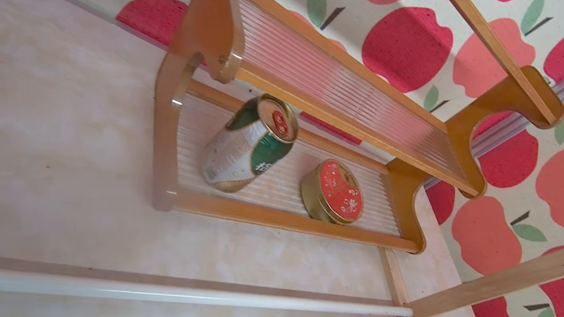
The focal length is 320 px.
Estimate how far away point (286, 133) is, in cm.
32.8
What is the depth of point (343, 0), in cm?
48.7
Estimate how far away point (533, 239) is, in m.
0.707
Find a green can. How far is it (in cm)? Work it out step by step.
Location: (254, 141)
Edges: (227, 123), (270, 166)
Size in pixels = sqrt((270 - 227)^2 + (166 - 123)^2) = 61 px
True size: about 6.1 cm
Depth = focal length * true size / size in pixels = 320 * 6.1 / 61 = 32.0 cm
